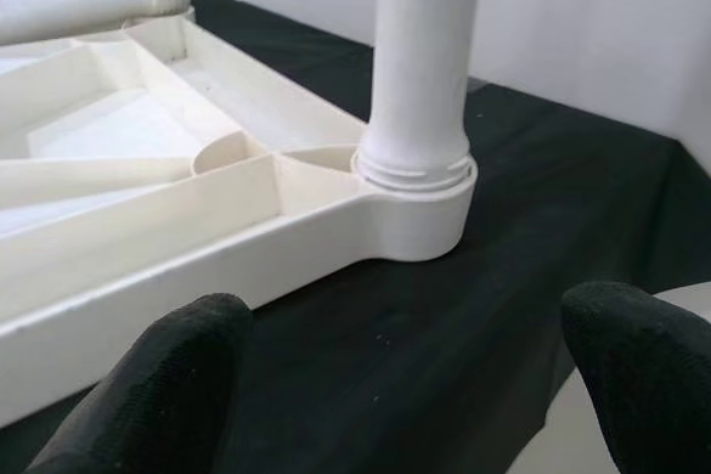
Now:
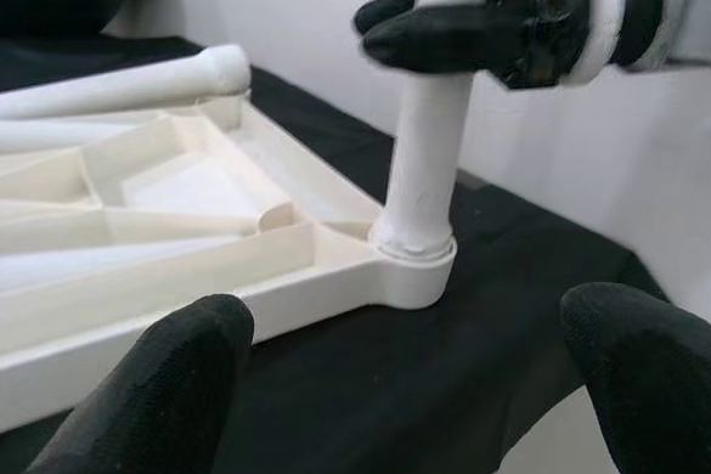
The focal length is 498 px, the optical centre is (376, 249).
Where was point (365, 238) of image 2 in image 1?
[347, 168]
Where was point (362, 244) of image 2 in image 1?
[344, 177]
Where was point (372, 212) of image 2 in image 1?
[354, 132]
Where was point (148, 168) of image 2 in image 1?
[67, 113]
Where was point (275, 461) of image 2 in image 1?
out of view
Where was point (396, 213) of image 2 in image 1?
[387, 127]
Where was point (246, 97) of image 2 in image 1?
[188, 17]
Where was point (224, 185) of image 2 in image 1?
[164, 124]
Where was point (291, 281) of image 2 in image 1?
[241, 239]
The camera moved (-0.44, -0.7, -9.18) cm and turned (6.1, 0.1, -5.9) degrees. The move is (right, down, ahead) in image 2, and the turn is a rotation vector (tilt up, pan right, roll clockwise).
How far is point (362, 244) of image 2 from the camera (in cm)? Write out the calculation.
Match in image 1: (344, 177)
Lens distortion: small
With the camera's turn undone = (344, 177) rotated by (-6.1, -0.1, 5.9) degrees = (348, 227)
Parallax in y = 227 - 244 = -17 px
Pixels from centre = 227 - 249 = -22 px
Depth = (focal length × move down - pixels from centre × move ahead) / parallax = (498 × (-0.7) - (-22) × (-9.18)) / (-17) = (-348.6 - 201.96) / (-17) = -550.56 / (-17) = 32.4 cm
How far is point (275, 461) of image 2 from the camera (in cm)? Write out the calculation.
Match in image 1: out of view, so can't triangulate
Depth by eye ≈ 22.9 cm
